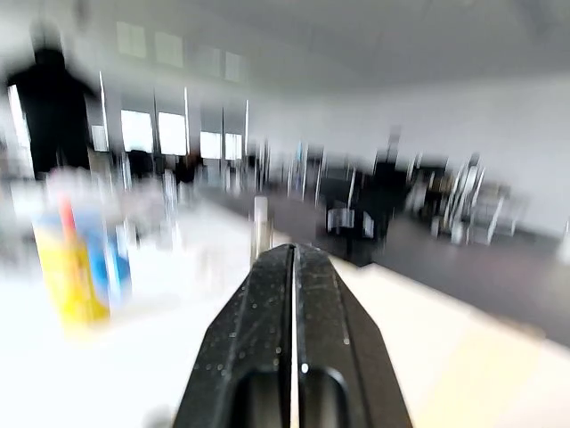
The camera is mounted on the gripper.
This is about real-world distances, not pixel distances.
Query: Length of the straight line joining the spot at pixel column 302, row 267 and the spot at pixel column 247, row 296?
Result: Roughly 2 cm.
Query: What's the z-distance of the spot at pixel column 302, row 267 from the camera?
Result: Roughly 7 cm.
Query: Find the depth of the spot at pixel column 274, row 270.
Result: Roughly 7 cm.
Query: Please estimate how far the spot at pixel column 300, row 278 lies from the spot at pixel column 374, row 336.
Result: Roughly 2 cm.
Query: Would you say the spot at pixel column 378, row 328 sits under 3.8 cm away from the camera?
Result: Nope.
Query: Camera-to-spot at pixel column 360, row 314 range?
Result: Roughly 6 cm.
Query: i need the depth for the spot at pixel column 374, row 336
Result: Roughly 6 cm.
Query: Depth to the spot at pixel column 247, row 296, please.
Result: Roughly 6 cm.
